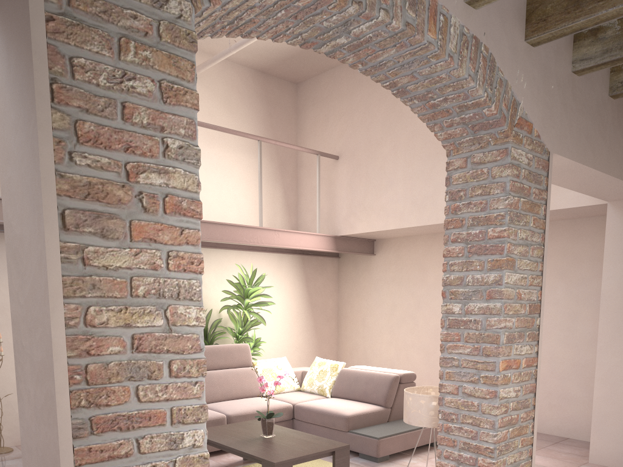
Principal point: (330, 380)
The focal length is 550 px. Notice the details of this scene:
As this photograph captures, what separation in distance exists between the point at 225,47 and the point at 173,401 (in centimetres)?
603

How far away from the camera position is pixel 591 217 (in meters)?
5.40

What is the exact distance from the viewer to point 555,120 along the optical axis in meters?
3.06

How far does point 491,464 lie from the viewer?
3038mm

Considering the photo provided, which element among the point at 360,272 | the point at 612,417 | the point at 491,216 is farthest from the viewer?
the point at 360,272

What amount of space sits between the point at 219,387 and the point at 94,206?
423cm

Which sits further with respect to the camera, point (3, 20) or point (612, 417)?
point (612, 417)

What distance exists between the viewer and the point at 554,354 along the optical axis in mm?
5802

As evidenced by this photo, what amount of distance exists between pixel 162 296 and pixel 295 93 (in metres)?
6.73

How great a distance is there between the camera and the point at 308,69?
6.83 meters

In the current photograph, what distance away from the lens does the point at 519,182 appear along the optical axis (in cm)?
289

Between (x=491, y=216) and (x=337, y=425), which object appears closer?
(x=491, y=216)

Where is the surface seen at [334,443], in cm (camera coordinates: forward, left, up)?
(415, -3, -47)

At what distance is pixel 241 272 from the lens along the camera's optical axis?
20.6ft

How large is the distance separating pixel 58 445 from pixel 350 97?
638cm

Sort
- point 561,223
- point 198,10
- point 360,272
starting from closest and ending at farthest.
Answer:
point 198,10 < point 561,223 < point 360,272

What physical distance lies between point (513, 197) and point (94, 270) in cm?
220

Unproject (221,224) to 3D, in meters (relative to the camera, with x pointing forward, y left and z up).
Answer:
(5.87, 1.16, 1.66)

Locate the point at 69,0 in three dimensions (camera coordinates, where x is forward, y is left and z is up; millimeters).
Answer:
(1360, 644, 938)

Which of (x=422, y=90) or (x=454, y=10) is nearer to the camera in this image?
(x=454, y=10)

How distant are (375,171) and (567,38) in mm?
3552

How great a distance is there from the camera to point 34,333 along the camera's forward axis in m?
1.52

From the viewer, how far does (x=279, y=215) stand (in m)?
7.35
